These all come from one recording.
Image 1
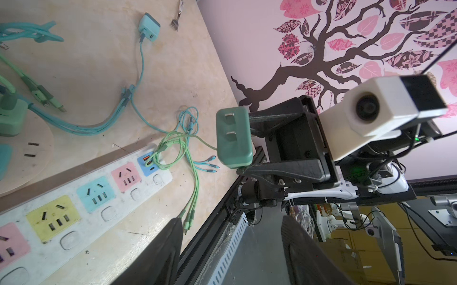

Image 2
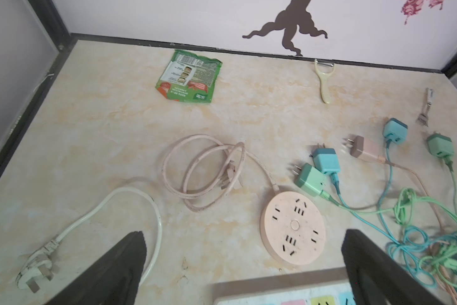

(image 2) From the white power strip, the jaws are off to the left as seen in the photo.
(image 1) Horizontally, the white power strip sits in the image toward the left.
